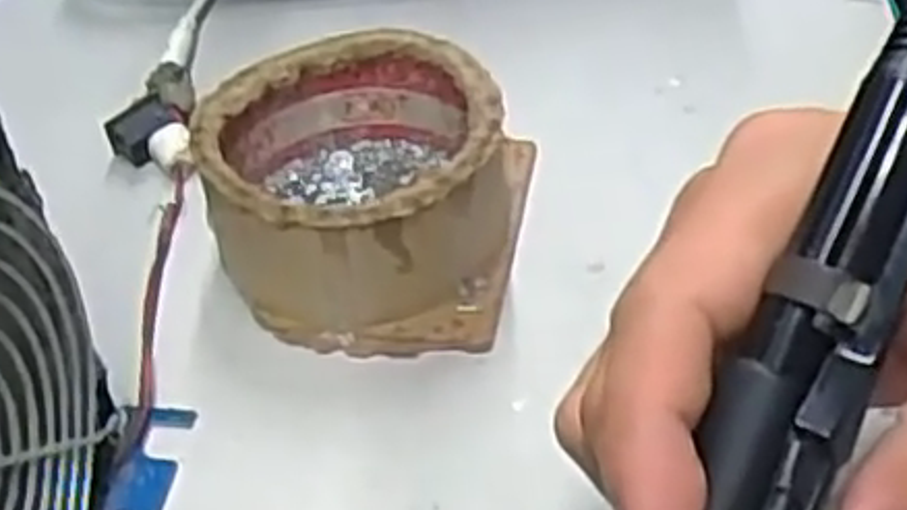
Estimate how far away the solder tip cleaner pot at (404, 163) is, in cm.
35.8
